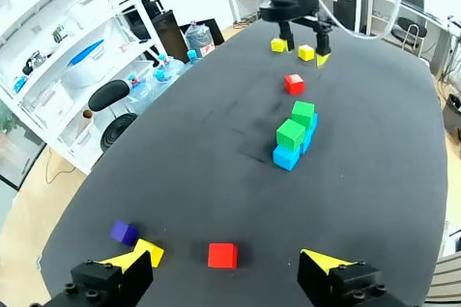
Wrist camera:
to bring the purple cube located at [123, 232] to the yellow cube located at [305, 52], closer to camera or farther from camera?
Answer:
farther
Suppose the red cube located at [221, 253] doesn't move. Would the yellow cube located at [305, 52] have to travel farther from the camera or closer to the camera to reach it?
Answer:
closer
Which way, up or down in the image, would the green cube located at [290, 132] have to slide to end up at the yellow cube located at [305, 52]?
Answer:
up
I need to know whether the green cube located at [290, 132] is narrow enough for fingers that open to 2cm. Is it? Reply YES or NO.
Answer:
NO
